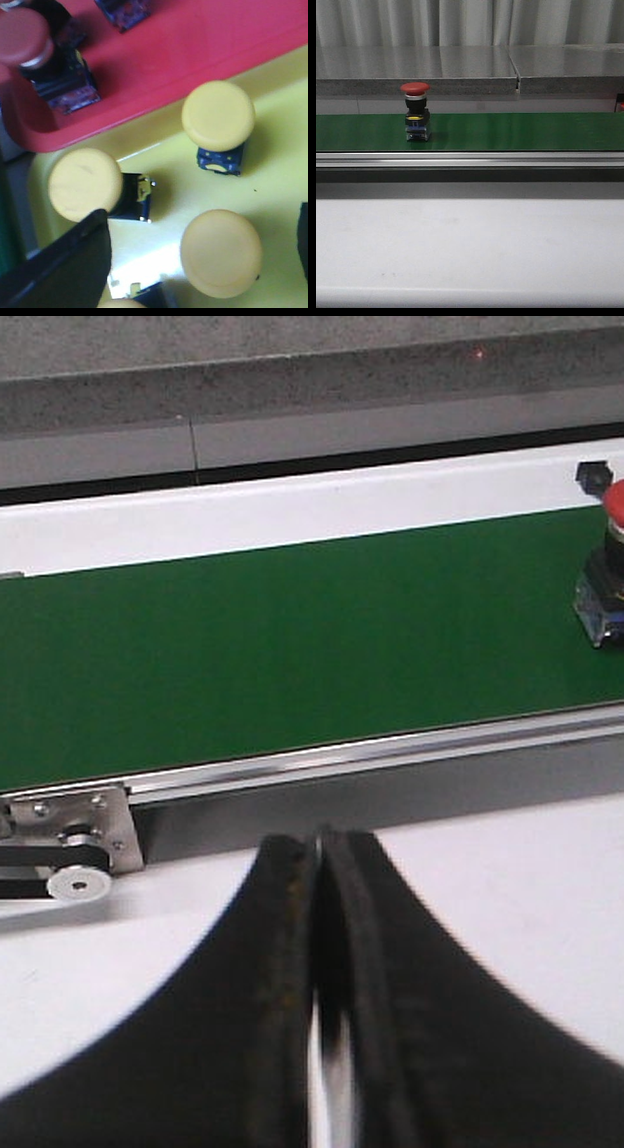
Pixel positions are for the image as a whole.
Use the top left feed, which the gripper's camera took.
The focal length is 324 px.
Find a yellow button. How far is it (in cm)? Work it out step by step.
Location: (220, 253)
Edge pixels: (180, 254), (262, 254)
Apparent span = 262 − 180 = 82 px
Physical span ≈ 3.8 cm
Distance = focal length × physical span / apparent span = 324 × 3.8 / 82 = 15.0 cm
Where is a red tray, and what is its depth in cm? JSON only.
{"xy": [210, 38], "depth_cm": 27.0}
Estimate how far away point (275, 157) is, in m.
0.235
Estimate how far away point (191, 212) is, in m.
0.230
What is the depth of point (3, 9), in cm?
21.4
